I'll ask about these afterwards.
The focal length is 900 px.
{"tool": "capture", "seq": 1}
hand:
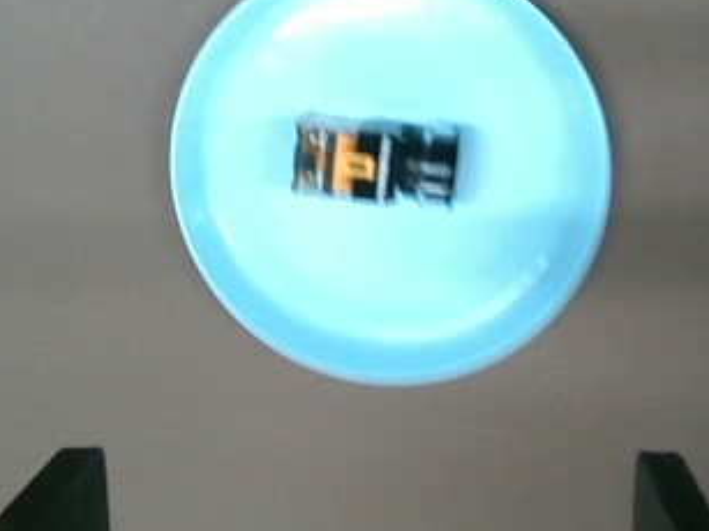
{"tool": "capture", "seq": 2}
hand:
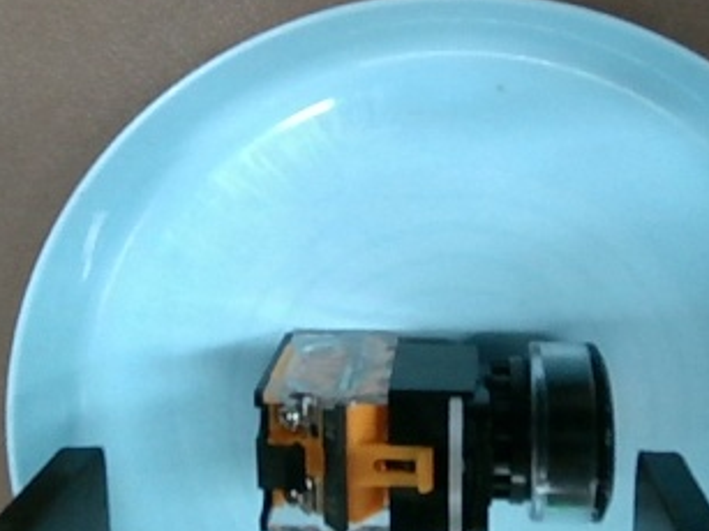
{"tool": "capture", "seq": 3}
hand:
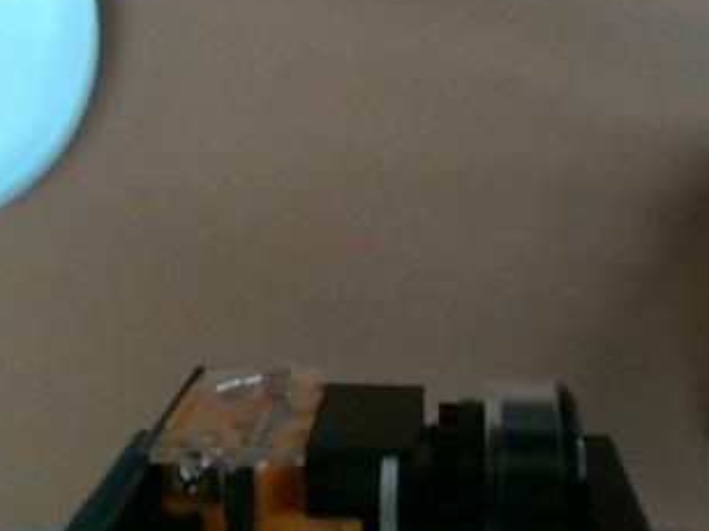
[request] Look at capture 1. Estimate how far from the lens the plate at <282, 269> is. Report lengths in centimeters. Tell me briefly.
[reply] Approximately 40.6 centimeters.
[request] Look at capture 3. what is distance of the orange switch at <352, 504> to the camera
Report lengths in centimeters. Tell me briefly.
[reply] Its depth is about 14.0 centimeters.
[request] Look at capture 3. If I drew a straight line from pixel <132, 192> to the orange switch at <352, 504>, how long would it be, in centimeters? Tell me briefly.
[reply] My estimate is 29.5 centimeters.
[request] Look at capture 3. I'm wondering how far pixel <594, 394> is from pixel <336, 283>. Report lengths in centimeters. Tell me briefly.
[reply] The distance is about 15.7 centimeters.
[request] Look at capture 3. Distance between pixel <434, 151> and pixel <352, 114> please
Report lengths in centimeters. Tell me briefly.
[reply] Just about 4.3 centimeters.
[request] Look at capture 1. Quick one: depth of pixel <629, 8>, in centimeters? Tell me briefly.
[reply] 35.5 centimeters.
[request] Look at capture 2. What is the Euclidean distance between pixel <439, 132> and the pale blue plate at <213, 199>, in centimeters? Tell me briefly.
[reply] 5.0 centimeters
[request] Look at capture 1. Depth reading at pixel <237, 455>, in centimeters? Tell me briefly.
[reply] Looks like 44.3 centimeters.
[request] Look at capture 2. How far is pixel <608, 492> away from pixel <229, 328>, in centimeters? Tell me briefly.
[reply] Close to 8.5 centimeters.
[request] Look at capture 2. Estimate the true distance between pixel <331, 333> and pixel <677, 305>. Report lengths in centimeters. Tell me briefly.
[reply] approx 7.3 centimeters
